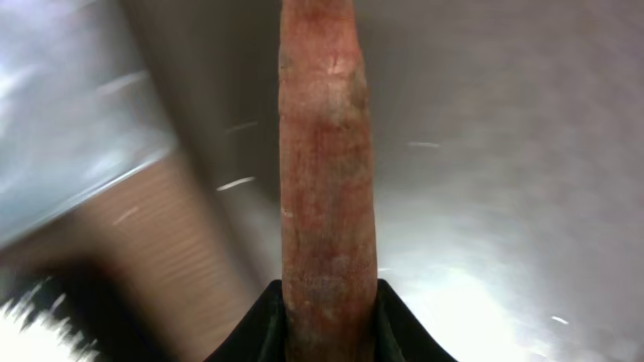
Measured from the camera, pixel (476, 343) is 172mm away.
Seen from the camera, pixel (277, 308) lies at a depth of 75mm.
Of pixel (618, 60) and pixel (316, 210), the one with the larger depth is pixel (618, 60).
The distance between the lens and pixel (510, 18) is 152mm.
